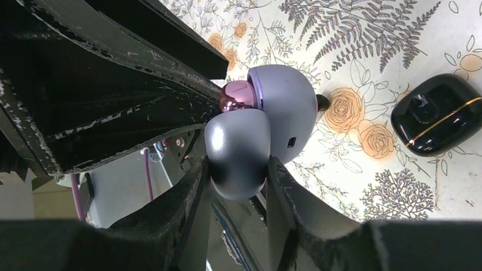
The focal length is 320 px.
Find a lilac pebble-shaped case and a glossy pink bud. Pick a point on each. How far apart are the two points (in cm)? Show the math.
Lilac pebble-shaped case: at (271, 101), depth ≈ 12.7 cm
Glossy pink bud: at (237, 95), depth ≈ 12.9 cm
Difference across the image ≈ 1.4 cm
Depth difference = 12.9 - 12.7 = 0.2 cm
Distance = √(difference across the image² + depth difference²) = √(1.4² + 0.2²) = 1.4 cm
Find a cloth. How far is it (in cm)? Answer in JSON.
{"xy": [395, 190], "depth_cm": 23.8}
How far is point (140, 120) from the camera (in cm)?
13.6
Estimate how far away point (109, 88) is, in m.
0.118
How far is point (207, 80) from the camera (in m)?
0.134
